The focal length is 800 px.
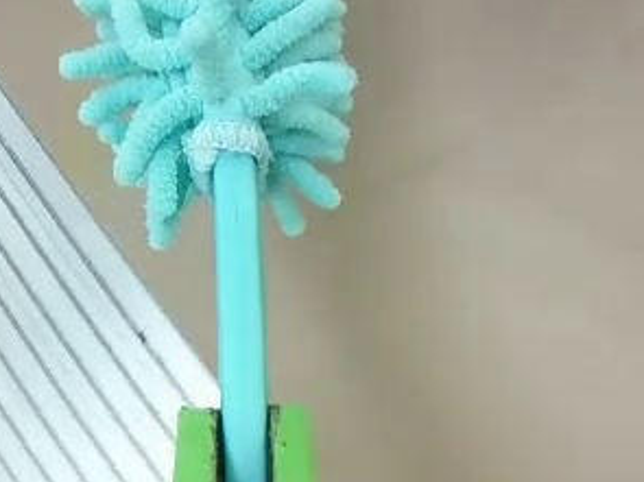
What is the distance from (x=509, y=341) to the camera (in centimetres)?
42.6

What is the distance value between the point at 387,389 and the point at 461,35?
20.3cm

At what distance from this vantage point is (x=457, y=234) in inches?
17.22

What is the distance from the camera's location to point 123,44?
16.0cm

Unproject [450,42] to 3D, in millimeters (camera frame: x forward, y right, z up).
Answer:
(443, 76, 112)

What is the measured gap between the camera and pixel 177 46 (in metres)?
0.156

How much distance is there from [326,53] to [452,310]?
0.289 metres

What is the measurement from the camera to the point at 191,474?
4.85 inches

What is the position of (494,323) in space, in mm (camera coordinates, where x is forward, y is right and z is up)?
(429, 95, -45)

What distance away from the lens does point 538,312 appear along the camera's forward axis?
0.422 m

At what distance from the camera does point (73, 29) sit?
1.691 feet

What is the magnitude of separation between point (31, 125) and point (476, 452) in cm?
35.9

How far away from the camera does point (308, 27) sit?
0.162 meters

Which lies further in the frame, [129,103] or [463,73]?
[463,73]

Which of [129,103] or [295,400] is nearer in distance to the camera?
[129,103]

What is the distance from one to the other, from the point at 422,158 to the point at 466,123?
3.1cm

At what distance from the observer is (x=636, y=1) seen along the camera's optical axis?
0.413 meters

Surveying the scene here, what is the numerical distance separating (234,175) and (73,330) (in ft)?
1.806

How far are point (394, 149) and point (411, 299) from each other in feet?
0.278

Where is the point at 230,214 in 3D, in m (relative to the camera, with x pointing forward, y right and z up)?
(0.153, -0.018, 0.005)

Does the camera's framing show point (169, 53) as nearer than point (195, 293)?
Yes
